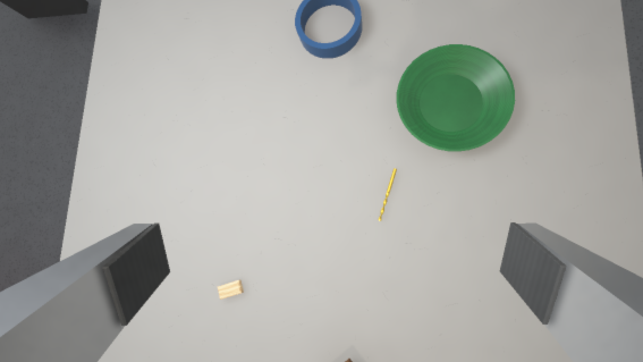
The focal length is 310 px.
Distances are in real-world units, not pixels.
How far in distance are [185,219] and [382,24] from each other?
389 mm

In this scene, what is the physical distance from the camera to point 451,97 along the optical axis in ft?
1.273

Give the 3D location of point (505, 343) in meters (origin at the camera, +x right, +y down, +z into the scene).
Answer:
(0.210, 0.184, 0.332)

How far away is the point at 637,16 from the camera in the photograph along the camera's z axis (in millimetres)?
1189

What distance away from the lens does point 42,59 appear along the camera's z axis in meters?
1.766

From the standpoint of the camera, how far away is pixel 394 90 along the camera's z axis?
40.9 cm

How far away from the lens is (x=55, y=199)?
1.591 metres

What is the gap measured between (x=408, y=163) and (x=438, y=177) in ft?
0.132

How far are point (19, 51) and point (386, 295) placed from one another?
2425 mm

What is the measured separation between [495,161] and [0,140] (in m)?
2.356

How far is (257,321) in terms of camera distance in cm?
39.2

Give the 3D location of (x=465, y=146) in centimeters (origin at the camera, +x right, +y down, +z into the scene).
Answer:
(17.4, -4.1, 35.8)

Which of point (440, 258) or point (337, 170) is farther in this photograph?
point (337, 170)

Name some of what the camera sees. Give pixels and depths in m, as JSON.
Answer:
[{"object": "plate", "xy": [455, 98], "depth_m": 0.387}, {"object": "block", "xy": [230, 289], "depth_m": 0.398}]

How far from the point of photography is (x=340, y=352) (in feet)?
1.200

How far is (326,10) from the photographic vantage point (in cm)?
45.0
